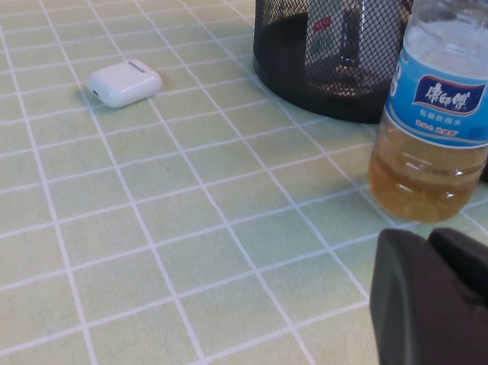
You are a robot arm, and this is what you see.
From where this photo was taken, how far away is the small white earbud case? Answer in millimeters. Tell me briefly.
Roughly 437 mm from the viewpoint.
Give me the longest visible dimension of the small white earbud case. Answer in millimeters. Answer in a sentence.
It measures roughly 54 mm.
